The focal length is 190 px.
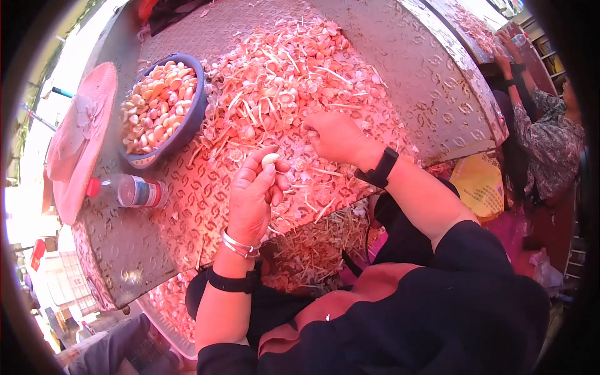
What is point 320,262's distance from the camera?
27.83 inches

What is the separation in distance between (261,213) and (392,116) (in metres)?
0.37

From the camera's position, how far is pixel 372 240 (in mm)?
707

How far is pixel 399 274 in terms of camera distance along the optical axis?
22.8 centimetres

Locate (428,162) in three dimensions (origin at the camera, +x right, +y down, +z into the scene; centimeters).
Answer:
(29.1, -7.4, 35.7)

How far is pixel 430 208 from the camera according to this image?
243mm

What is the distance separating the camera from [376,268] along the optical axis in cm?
28.7

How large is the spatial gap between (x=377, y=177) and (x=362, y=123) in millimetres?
176

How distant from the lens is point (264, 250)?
2.395 ft

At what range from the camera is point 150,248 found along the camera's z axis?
0.33m

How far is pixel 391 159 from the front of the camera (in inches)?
10.01

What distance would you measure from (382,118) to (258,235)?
366mm

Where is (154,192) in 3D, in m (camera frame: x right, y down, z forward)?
(-0.311, -0.006, 0.331)

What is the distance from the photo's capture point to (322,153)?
301mm

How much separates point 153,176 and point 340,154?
1.476ft

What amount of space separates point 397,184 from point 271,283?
0.64 m

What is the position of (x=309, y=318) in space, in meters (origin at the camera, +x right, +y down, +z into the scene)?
(0.018, 0.207, 0.276)

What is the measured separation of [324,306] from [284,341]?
0.306ft
